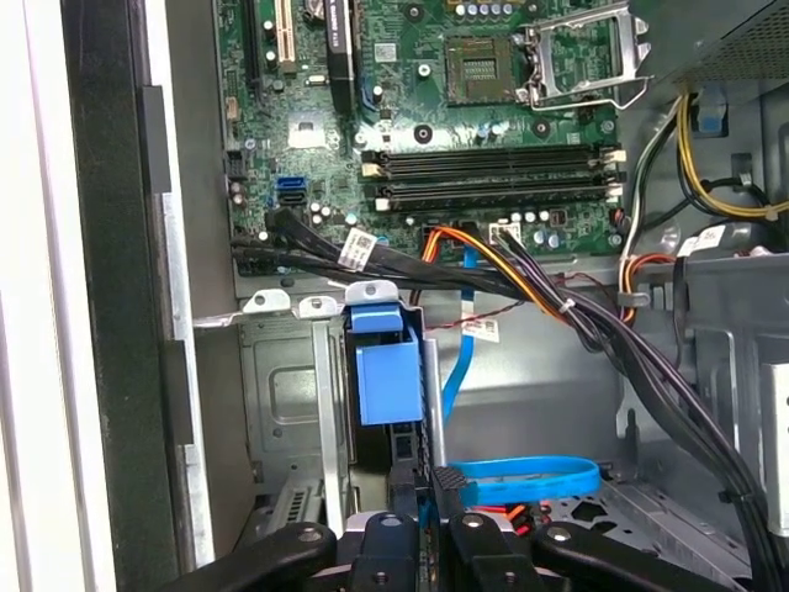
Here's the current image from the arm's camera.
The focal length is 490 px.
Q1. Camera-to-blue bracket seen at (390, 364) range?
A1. Maybe 0.163 m.

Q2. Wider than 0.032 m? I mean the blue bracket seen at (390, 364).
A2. no

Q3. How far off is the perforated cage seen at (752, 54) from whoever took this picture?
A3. That's 0.253 m.

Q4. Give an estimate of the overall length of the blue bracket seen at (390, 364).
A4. About 0.039 m, I think.

